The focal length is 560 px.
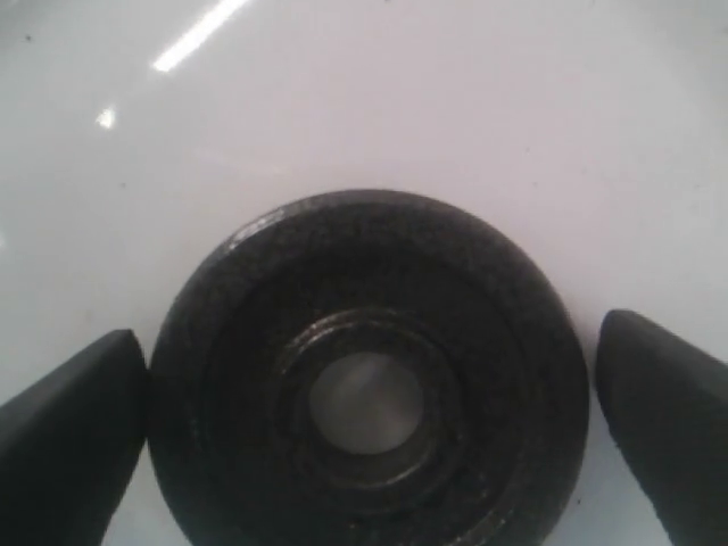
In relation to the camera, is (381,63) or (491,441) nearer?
(491,441)

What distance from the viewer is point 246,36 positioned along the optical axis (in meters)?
0.13

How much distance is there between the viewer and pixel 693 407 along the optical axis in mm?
81

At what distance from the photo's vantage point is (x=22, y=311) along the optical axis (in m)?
0.13

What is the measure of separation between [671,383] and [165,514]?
0.349ft

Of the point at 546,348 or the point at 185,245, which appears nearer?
the point at 546,348

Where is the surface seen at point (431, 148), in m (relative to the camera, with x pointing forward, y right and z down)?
(0.132, 0.016, -0.023)

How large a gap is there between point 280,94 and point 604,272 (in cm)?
8.6

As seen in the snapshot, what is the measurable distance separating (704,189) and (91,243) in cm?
14.3

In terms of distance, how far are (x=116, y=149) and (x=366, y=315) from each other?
73 millimetres

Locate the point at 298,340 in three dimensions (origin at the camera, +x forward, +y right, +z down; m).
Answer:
(0.105, -0.012, 0.017)

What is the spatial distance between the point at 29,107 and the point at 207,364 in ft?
0.26

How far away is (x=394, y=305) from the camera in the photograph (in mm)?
104

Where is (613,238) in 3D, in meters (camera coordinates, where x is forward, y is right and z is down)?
(0.131, 0.058, -0.002)

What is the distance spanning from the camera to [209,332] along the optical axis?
101 mm

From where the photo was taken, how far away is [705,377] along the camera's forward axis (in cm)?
8.1

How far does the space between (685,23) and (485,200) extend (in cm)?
6.3

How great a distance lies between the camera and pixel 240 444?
10.3 cm

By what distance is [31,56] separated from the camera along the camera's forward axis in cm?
13.1

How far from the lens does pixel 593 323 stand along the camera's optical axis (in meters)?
0.13

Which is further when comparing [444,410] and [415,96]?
[415,96]
